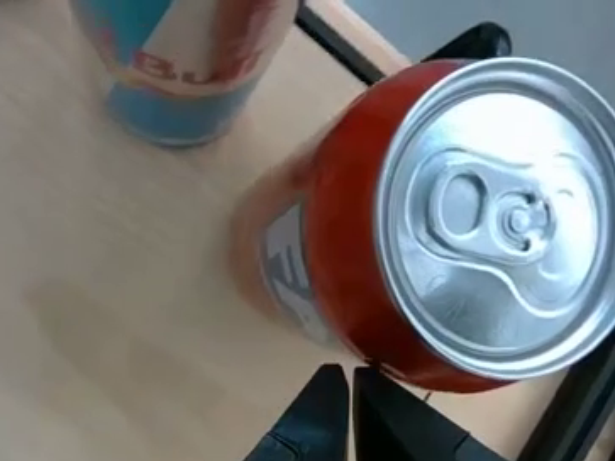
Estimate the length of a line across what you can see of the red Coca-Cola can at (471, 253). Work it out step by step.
Actual size: about 6.1 cm
Edges: (349, 107), (565, 366)
Size in pixels = sqrt((565 - 349)^2 + (366 - 107)^2) = 337 px
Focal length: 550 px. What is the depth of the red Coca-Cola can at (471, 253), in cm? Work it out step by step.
Depth = focal length * actual size / size in pixels = 550 * 6.1 / 337 = 10.0 cm
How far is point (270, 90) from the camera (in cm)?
20.2
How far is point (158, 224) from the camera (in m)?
0.194
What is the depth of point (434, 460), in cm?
6.8
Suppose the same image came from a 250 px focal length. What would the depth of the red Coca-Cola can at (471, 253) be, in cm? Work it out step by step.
Depth = focal length * actual size / size in pixels = 250 * 6.1 / 337 = 4.5 cm
